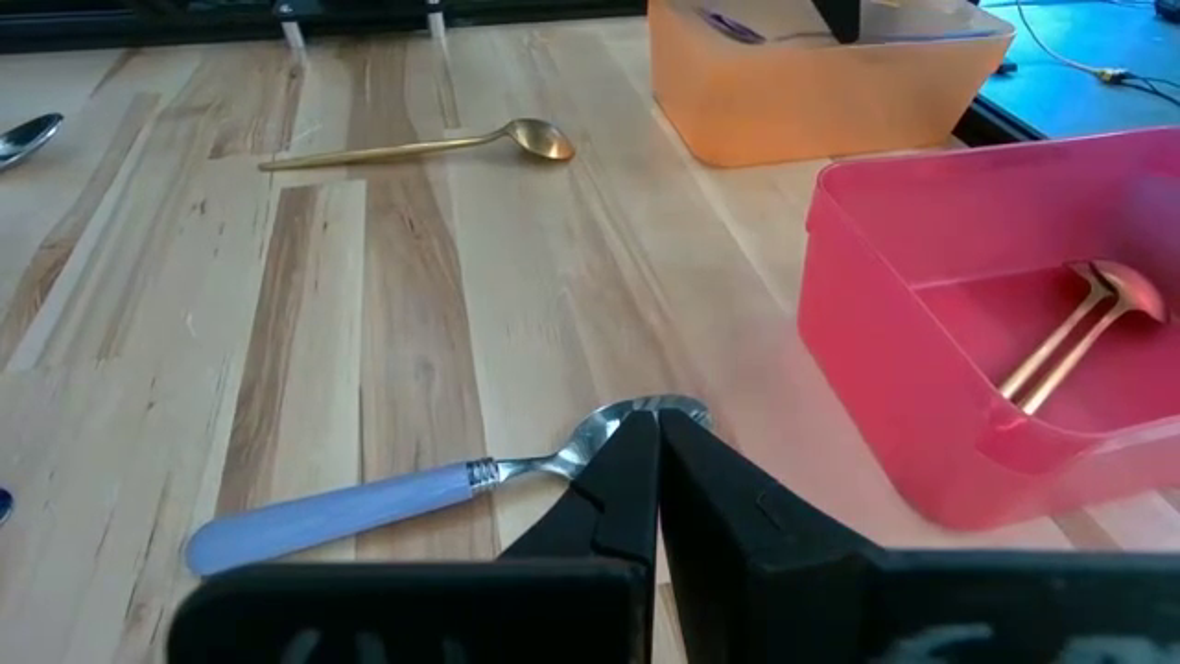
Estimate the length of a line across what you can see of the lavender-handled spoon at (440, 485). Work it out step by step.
True size ≈ 16.9 cm
Edge pixels: (186, 559), (705, 408)
Size in pixels = sqrt((705 - 186)^2 + (559 - 408)^2) = 541 px
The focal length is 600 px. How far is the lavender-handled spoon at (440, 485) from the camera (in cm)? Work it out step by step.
Depth = focal length * true size / size in pixels = 600 * 16.9 / 541 = 18.7 cm
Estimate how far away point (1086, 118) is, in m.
2.27
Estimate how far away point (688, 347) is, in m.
0.25
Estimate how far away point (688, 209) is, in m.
0.32
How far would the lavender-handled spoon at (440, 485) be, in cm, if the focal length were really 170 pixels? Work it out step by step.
Depth = focal length * true size / size in pixels = 170 * 16.9 / 541 = 5.3 cm
